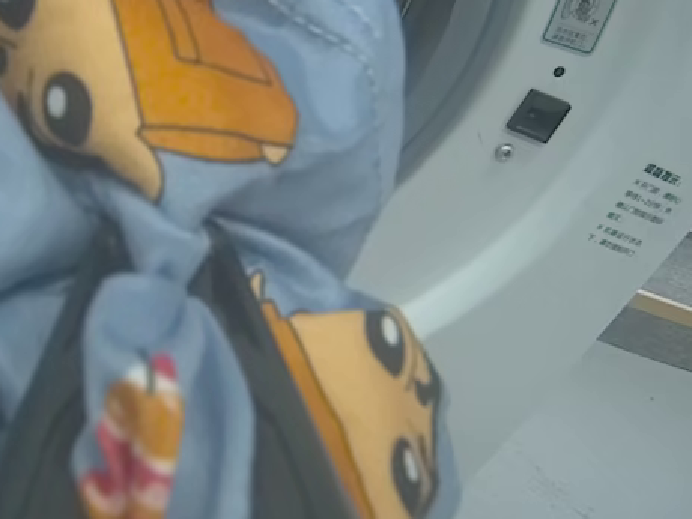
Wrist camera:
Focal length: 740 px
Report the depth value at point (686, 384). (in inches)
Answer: 56 inches
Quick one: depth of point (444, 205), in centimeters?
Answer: 39 centimeters
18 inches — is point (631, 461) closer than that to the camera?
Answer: no
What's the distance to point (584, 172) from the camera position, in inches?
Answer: 15 inches
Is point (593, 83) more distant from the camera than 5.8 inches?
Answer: yes
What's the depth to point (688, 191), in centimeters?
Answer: 39 centimeters
